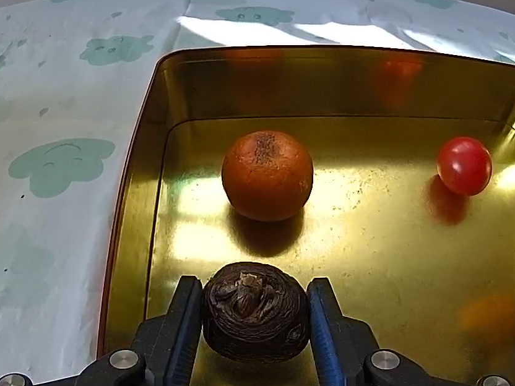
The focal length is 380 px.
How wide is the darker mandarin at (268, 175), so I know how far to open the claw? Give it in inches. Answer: 1.6 in
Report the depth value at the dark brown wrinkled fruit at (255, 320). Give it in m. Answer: 0.107 m
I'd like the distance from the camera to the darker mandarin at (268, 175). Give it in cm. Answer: 15.8 cm
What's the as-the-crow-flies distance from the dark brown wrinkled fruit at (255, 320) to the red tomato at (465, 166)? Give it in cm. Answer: 13.3 cm
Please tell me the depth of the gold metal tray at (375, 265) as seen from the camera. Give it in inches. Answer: 6.4 in
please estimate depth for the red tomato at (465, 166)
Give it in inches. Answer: 6.7 in
